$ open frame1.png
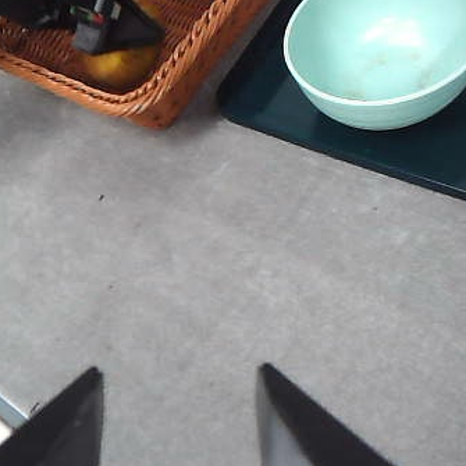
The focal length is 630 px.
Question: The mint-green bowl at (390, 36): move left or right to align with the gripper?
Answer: left

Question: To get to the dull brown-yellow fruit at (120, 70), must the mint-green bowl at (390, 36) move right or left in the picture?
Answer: left

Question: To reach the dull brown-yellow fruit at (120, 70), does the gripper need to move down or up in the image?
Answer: up

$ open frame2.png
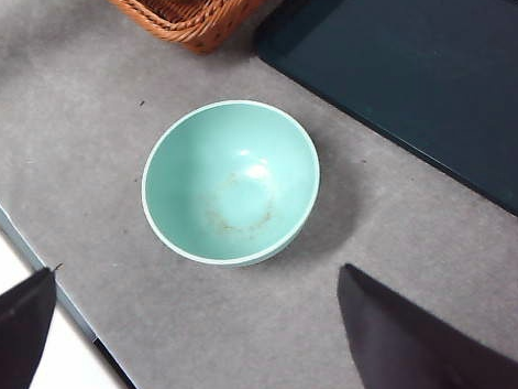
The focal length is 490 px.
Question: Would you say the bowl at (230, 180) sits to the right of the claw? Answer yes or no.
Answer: yes

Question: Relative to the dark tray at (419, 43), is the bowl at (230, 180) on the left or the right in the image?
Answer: left

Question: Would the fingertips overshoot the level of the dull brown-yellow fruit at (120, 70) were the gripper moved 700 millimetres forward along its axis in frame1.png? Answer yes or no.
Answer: yes

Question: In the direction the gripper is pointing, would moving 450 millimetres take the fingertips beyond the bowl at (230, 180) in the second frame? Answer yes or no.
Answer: yes

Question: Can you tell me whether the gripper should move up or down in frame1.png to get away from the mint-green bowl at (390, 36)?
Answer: down

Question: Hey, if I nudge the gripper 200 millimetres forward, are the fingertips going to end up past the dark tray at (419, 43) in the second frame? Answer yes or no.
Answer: no

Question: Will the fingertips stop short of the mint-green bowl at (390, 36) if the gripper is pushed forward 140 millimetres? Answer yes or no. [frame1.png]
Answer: yes

